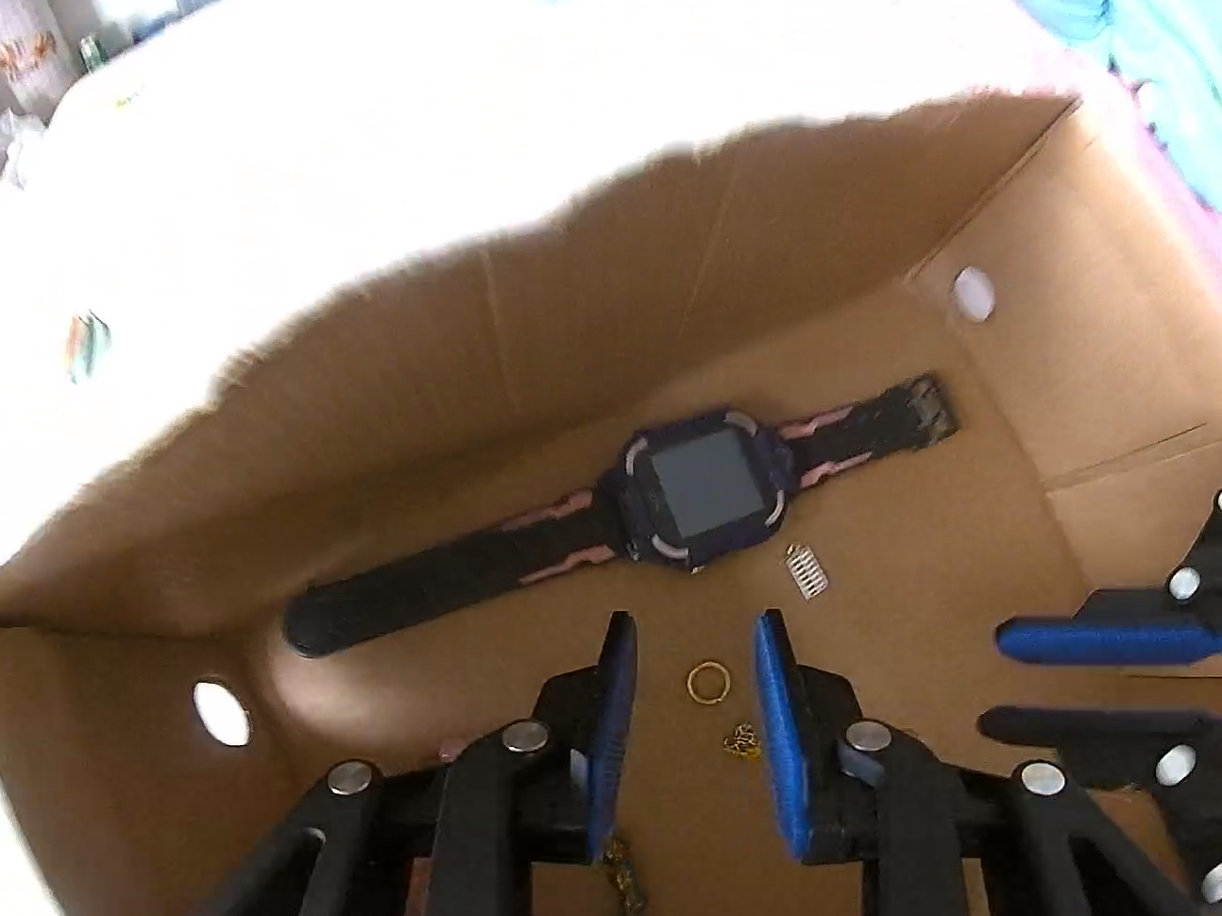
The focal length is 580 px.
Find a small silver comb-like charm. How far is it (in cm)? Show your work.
Pixel: (809, 572)
Edges: (790, 545), (820, 595)
Size in pixels = √((820 - 790)² + (595 - 545)²) = 58 px
True size ≈ 1.8 cm
Depth = focal length × true size / size in pixels = 580 × 1.8 / 58 = 18.0 cm
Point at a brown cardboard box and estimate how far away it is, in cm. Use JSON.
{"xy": [1023, 415], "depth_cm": 19.5}
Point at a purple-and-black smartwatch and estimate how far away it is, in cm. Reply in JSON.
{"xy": [702, 490], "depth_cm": 14.9}
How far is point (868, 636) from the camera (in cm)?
17.1
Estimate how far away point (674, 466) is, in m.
0.15
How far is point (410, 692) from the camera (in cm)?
13.8
